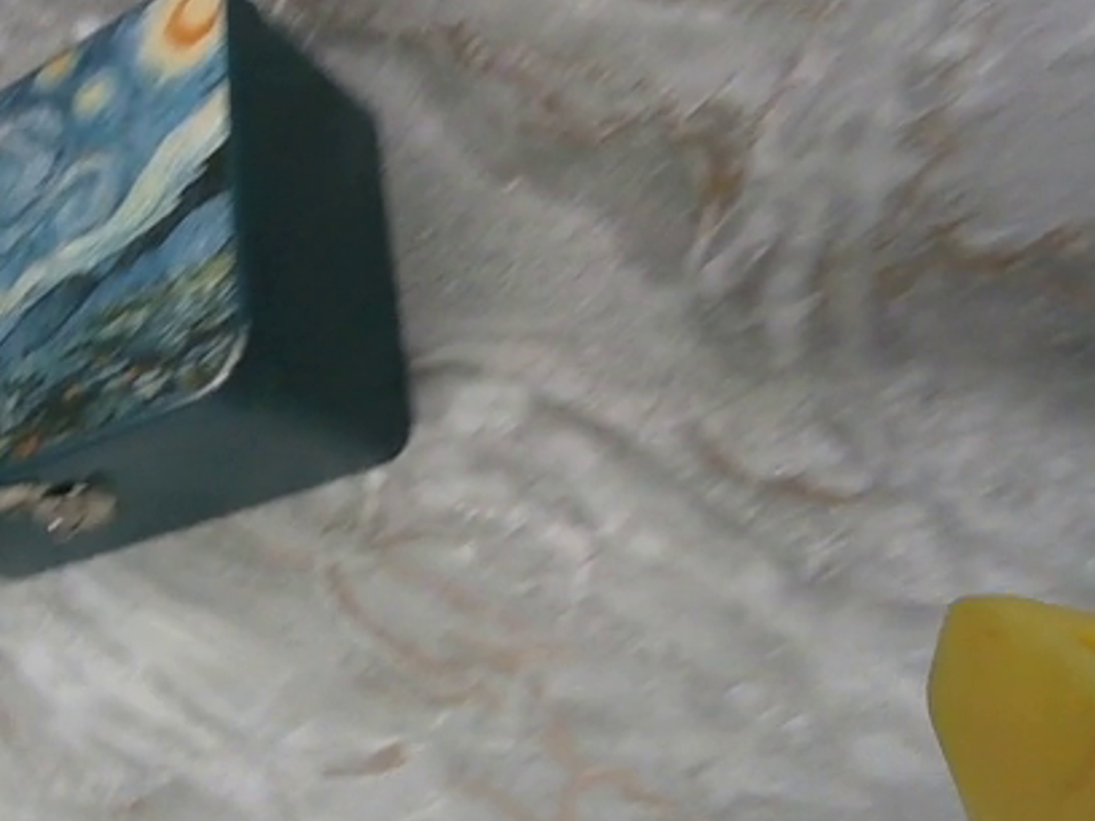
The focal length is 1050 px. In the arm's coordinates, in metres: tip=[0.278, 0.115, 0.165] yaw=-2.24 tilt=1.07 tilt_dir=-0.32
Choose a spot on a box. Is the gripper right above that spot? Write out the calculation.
Box: pixel (79, 288)
Spot straight below the gripper: (813, 755)
Error right in the picture ≈ -0.142 m
Error up in the picture ≈ 0.109 m
Picture right, in the arm's axes = (cos(yaw), sin(yaw)) = (cos(-2.24), sin(-2.24)) = (-0.620, -0.784)
Picture up, in the arm's axes = (-sin(yaw), cos(yaw)) = (0.784, -0.620)
Move = error right × picture right + error up × picture up = -0.142 × (-0.620, -0.784) + 0.109 × (0.784, -0.620) = (0.173, 0.044) m
Goal = tip + move = (0.278, 0.115) + (0.173, 0.044) = (0.451, 0.159) m
Length of the move = √(0.173² + 0.044²) = 0.179 m
Lined up (within 0.02 m)? 0.179 ≥ 0.02, so no
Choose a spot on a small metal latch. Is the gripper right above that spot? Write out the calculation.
Small metal latch: pixel (49, 500)
Spot straight below the gripper: (813, 755)
Error right in the picture ≈ -0.169 m
Error up in the picture ≈ 0.064 m
Picture right, in the arm's axes = (cos(yaw), sin(yaw)) = (cos(-2.24), sin(-2.24)) = (-0.620, -0.784)
Picture up, in the arm's axes = (-sin(yaw), cos(yaw)) = (0.784, -0.620)
Move = error right × picture right + error up × picture up = -0.169 × (-0.620, -0.784) + 0.064 × (0.784, -0.620) = (0.155, 0.093) m
Goal = tip + move = (0.278, 0.115) + (0.155, 0.093) = (0.433, 0.208) m
Length of the move = √(0.155² + 0.093²) = 0.181 m
Lined up (within 0.02 m)? 0.181 ≥ 0.02, so no
